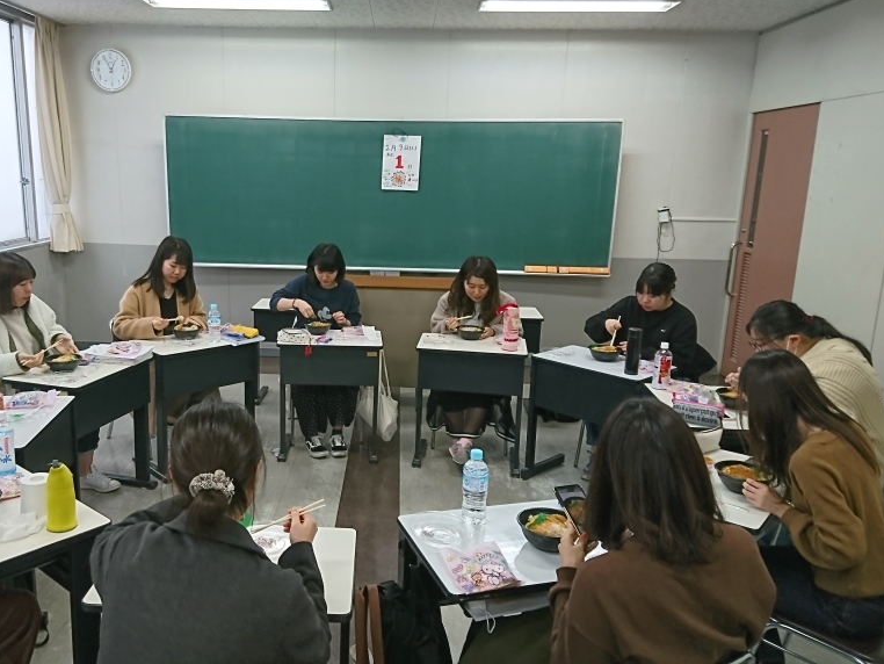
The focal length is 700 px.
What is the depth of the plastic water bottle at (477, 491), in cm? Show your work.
Edges: (475, 447), (475, 525)
Real size ≈ 22.6 cm
Size in the image = 525 - 447 = 78 px
Distance = focal length * real size / size in the image = 700 * 22.6 / 78 = 202.8 cm
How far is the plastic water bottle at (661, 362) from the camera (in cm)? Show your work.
Edges: (664, 341), (661, 388)
Real size ≈ 22.7 cm
Size in the image = sqrt((664 - 661)^2 + (388 - 341)^2) = 47 px
Distance = focal length * real size / size in the image = 700 * 22.7 / 47 = 338.1 cm
